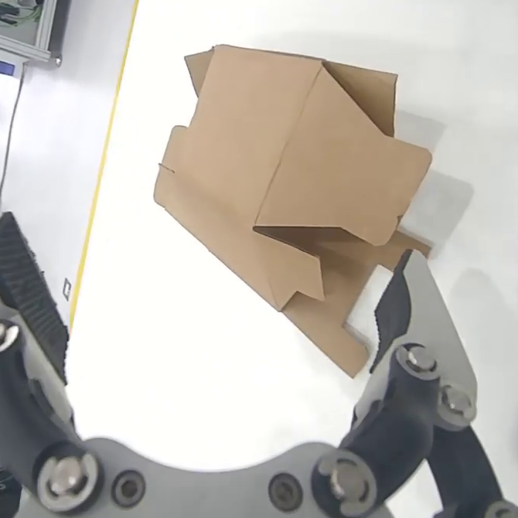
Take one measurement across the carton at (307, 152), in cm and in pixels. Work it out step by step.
Physical span ~ 13.5 cm
Edges: (270, 305), (329, 62)
Span in pixels = sqrt((329 - 270)**2 + (305 - 62)**2) = 250 px
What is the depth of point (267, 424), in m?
0.234
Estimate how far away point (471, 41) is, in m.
0.162
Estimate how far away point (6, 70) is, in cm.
369.0
